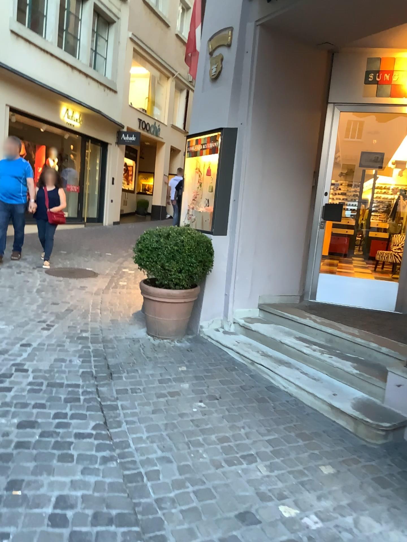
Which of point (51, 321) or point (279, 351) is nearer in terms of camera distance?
point (279, 351)

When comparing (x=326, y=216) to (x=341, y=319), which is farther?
(x=326, y=216)

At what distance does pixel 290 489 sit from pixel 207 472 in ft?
1.29

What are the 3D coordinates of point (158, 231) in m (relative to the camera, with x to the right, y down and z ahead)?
(-0.39, -0.30, 4.02)

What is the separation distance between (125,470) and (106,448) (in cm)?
20

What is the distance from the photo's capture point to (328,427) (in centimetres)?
272

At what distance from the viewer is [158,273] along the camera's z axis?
390 cm

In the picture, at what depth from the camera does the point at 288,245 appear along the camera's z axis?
4.54 metres

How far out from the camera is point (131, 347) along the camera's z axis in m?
3.78

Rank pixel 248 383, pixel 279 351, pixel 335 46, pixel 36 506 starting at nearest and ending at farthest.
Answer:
pixel 36 506, pixel 248 383, pixel 279 351, pixel 335 46

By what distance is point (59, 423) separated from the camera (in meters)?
2.45

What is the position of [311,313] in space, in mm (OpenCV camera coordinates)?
(1016, 451, 4219)

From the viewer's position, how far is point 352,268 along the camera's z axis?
486cm

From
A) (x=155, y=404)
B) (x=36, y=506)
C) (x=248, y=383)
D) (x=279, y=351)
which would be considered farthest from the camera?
(x=279, y=351)

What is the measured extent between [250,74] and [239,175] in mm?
892

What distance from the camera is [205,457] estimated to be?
230 centimetres

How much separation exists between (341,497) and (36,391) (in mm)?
1833

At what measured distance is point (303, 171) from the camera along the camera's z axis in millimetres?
4535

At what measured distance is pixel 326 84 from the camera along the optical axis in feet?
14.9

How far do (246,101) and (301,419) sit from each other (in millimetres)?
2737

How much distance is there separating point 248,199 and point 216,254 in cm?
59

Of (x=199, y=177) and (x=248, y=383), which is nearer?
(x=248, y=383)

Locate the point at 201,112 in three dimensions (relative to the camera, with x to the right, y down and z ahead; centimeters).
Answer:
(-1, -151, 447)
